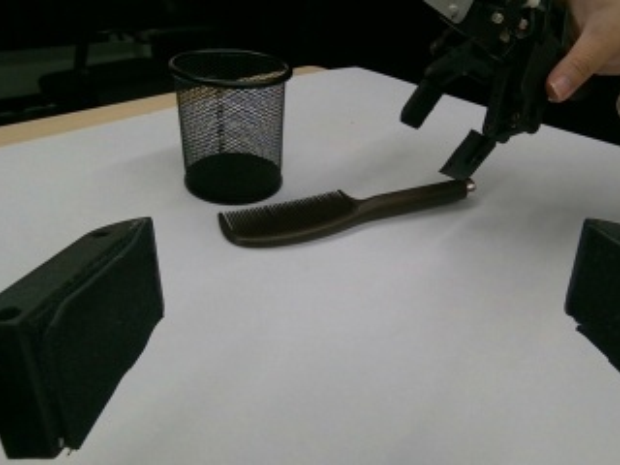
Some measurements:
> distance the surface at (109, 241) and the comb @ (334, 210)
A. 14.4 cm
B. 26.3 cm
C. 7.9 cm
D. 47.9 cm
B. 26.3 cm
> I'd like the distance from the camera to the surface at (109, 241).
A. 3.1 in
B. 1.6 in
A. 3.1 in
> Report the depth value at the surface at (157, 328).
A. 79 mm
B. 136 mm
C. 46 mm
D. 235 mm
D. 235 mm
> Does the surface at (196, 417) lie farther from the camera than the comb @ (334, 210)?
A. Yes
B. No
B. No
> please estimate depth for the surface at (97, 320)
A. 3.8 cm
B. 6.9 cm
B. 6.9 cm
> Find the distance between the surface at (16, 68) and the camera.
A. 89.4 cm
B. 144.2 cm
B. 144.2 cm
